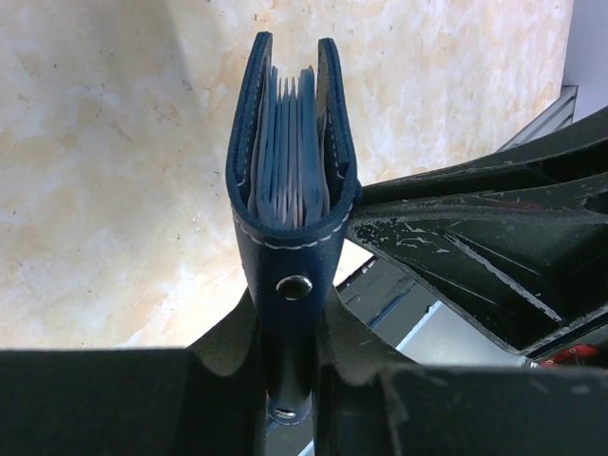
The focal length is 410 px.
The difference in camera distance, point (351, 277) minus point (247, 228), is 26.9 cm.
The distance from the camera to point (540, 60) exceeds that to point (239, 28) by 30.6 cm.
The camera is separated from point (180, 27) by 18.4 cm.
Relative to the camera, point (592, 104) sits at a depth of 64.5 cm.
